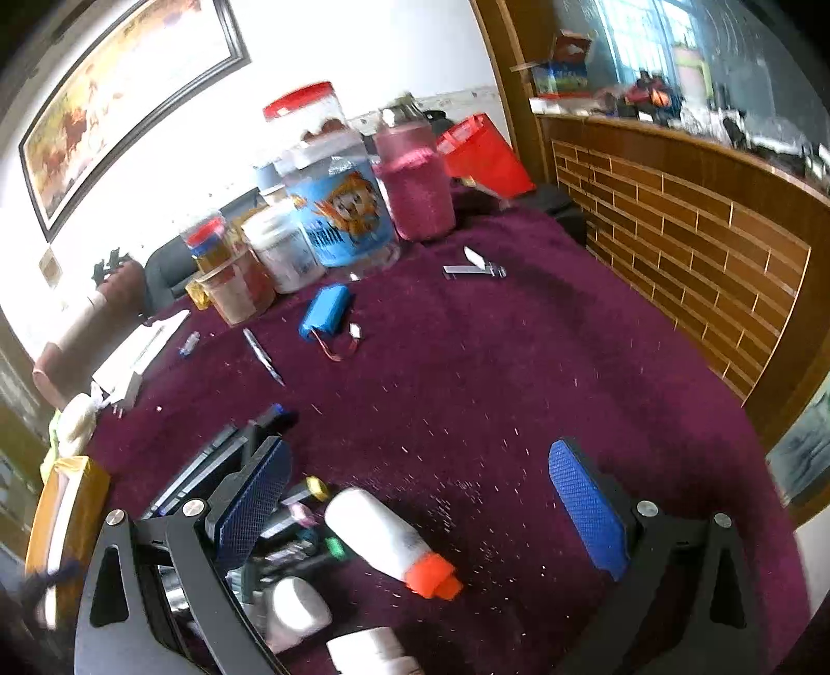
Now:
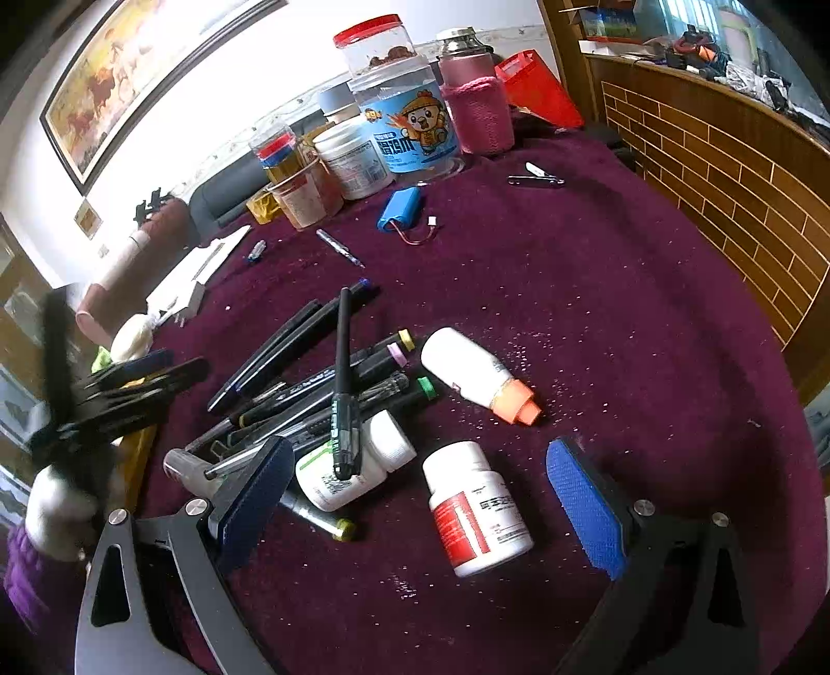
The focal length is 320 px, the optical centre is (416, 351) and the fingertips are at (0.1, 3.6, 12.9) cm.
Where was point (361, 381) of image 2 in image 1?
[267, 543]
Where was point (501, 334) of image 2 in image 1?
[424, 485]
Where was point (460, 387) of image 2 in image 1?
[369, 560]
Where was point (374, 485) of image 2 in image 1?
[287, 648]
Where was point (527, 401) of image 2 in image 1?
[446, 577]
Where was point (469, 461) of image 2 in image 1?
[373, 650]
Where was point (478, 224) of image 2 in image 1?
[409, 332]
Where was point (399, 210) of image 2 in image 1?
[323, 314]
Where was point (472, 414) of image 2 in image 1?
[388, 581]
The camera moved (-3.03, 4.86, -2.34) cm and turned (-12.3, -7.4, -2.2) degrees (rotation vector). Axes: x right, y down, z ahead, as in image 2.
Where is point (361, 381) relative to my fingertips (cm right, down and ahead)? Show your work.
Same point in image 1: (267, 543)
Lens distortion: too large to triangulate
Depth ≈ 18.3 cm
Right of the camera = (x − centre x) × depth ÷ focal length = (361 − 416) × 18.3 ÷ 320 = -3.1 cm
Down from the camera = (y − centre y) × depth ÷ focal length = (381 − 351) × 18.3 ÷ 320 = 1.7 cm
From the fingertips = (right, down, depth) − fingertips = (-3.1, 1.7, 18.3) − (0.1, 3.6, 12.9) = (-3.2, -1.9, 5.4) cm
Would the fingertips close on that exact spot? no
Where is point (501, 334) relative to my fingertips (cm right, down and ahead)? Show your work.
Same point in image 1: (424, 485)
Lens distortion: too large to triangulate
Depth ≈ 20.0 cm
Right of the camera ≈ 5.5 cm
Down from the camera ≈ -1.1 cm
From the fingertips = (right, down, depth) − fingertips = (5.5, -1.1, 20.0) − (0.1, 3.6, 12.9) = (5.4, -4.7, 7.1) cm
Would the fingertips close on that exact spot? no
